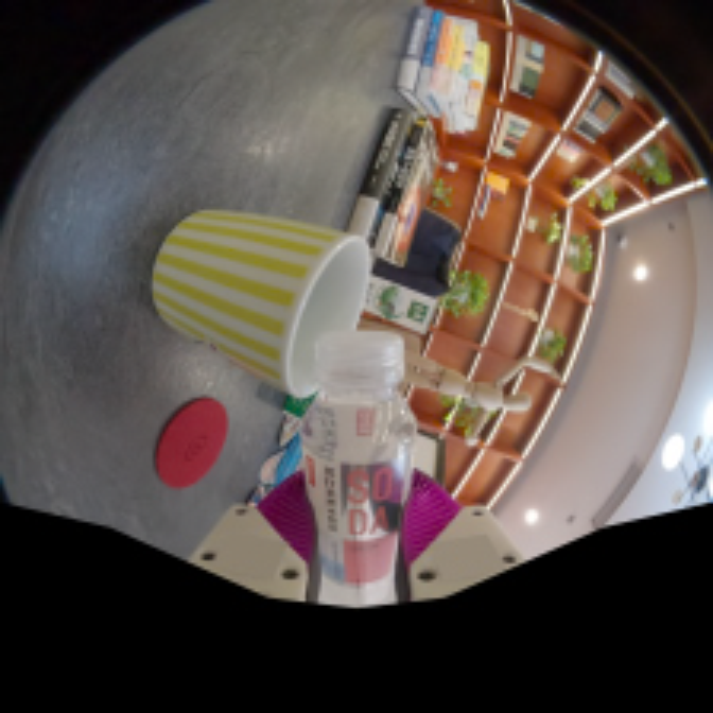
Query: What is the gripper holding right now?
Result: It is holding a clear plastic bottle with a label that says soda.
Query: Say the depth of the spot at pixel (x=275, y=469). No need to be exact. Tell me briefly.
Result: Its depth is about 15 inches.
Query: Between the spot at pixel (x=552, y=189) and the spot at pixel (x=329, y=195), what's the distance? No need to be exact. Tell me briefly.
Result: The distance is about 107 inches.
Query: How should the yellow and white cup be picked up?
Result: Grip it gently around its sides and keep it upright so that nothing inside can spill.
Query: Between the striped cup at (x=262, y=297) and the spot at pixel (x=504, y=310), how far is it? No need to be exact. Tell me briefly.
Result: Close to 95 inches.
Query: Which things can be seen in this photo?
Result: There is a clear bottle, a yellow and white striped cup, a red disc, books, a wooden figure, green plants and lit shelves.
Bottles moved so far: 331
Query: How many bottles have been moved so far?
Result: 331 bottles
Query: The striped cup at (x=262, y=297) is how far from the camera? No need to be exact. Tell me briefly.
Result: Maybe 3 inches.
